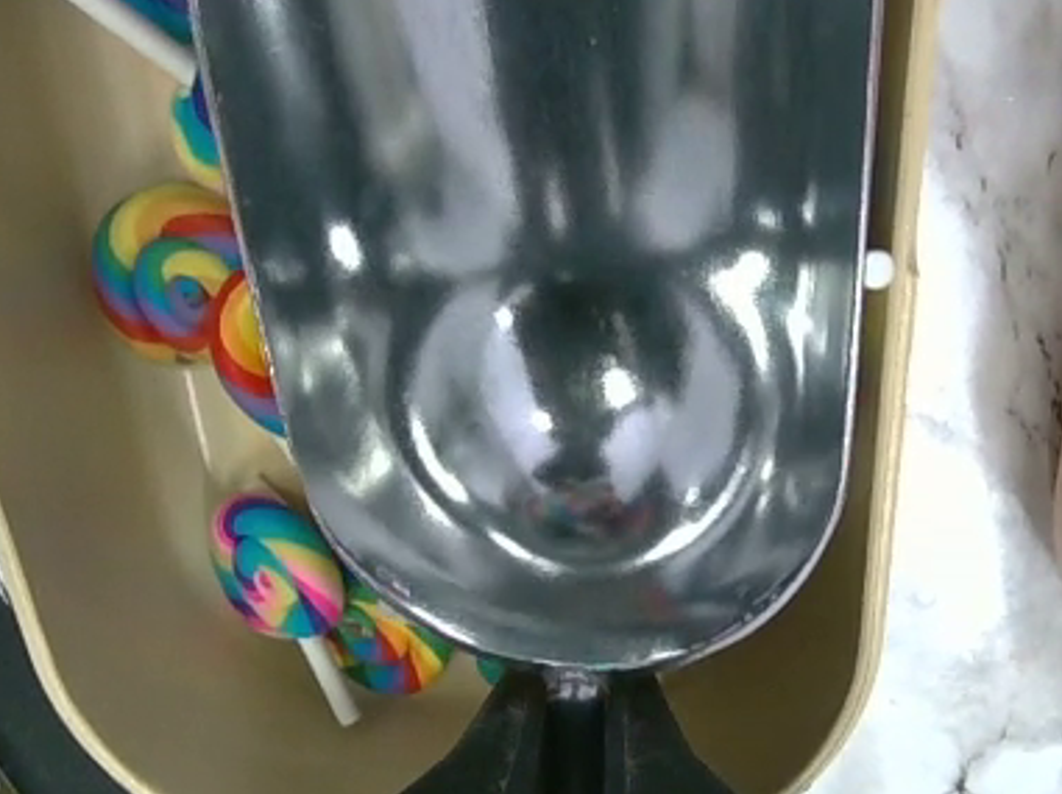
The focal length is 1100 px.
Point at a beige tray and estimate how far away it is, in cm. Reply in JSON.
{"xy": [4, 121], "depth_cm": 11.6}
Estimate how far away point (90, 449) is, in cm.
13.4
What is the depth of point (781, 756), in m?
0.137
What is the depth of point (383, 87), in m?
0.104
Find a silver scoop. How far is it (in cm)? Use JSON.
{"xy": [550, 224], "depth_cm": 11.0}
